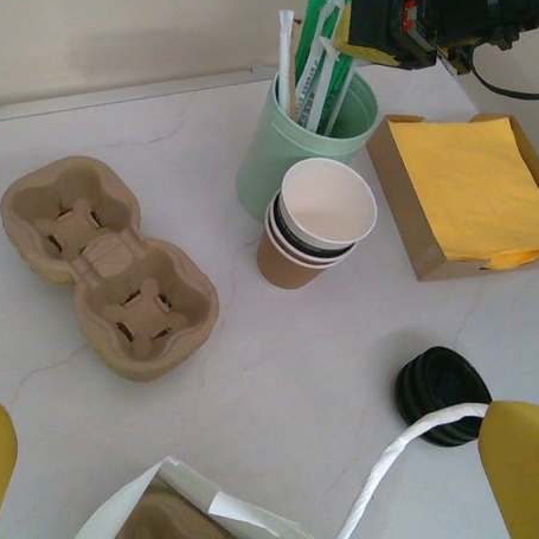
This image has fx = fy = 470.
Relative to the camera, the pale green cylindrical holder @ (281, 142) sits at a depth of 16.8 inches.
The left/right gap between the gripper fingers and the pale green cylindrical holder measures 1.4 inches to the right.
In the pointing direction, the distance still to close between the jaws and the brown moulded-pulp two-cup carrier @ (147, 307) is 11.5 inches.
